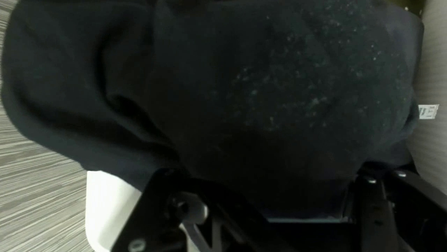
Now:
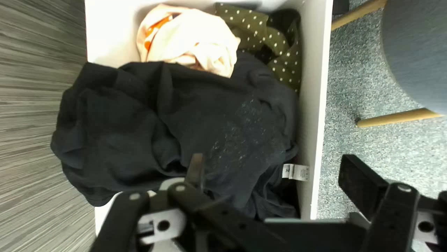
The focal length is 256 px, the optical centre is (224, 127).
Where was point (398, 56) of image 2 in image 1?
out of view
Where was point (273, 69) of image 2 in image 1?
out of view
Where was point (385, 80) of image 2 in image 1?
out of view
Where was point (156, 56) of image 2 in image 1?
out of view
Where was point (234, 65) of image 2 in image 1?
out of view
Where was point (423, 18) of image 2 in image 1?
out of view
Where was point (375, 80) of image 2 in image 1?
out of view
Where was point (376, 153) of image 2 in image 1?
out of view
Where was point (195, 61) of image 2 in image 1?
out of view
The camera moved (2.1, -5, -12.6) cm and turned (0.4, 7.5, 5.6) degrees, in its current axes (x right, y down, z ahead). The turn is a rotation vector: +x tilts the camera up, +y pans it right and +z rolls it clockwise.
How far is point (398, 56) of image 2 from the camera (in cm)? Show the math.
Match in image 1: out of view, so can't triangulate
Estimated depth ≈ 63.7 cm
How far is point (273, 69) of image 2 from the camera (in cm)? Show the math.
Match in image 1: out of view, so can't triangulate
Estimated depth ≈ 39.2 cm
